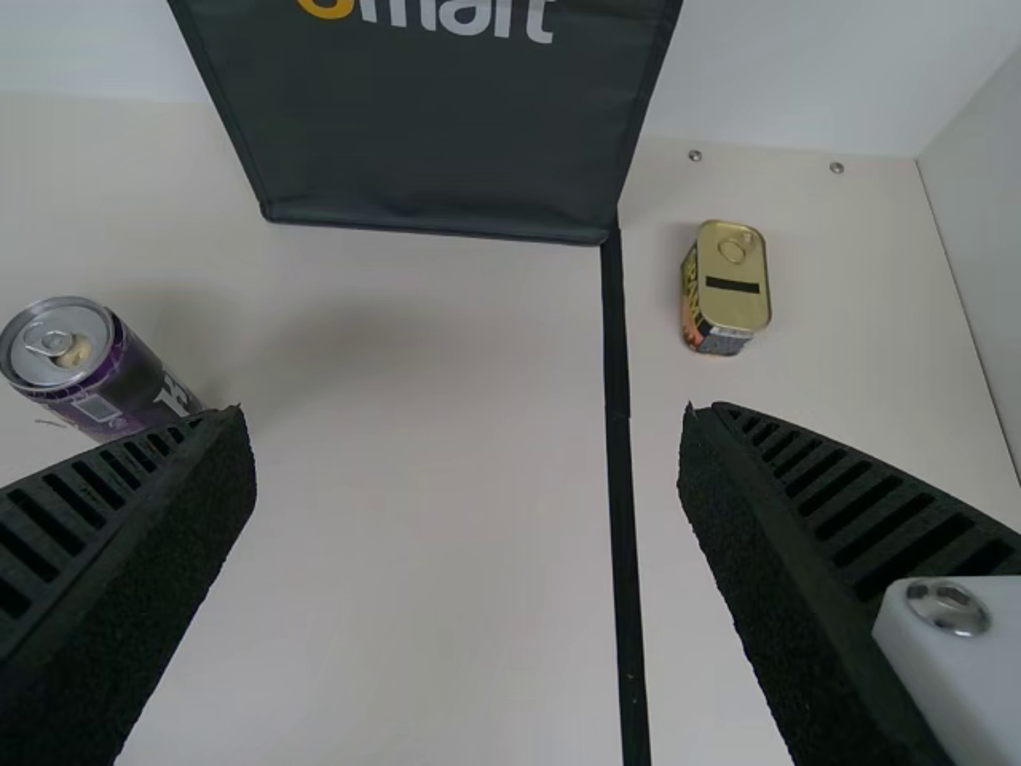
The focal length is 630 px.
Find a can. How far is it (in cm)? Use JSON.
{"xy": [98, 380], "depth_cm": 30.7}
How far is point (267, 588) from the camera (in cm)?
40.4
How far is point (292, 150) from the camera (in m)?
0.464
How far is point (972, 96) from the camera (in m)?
0.554
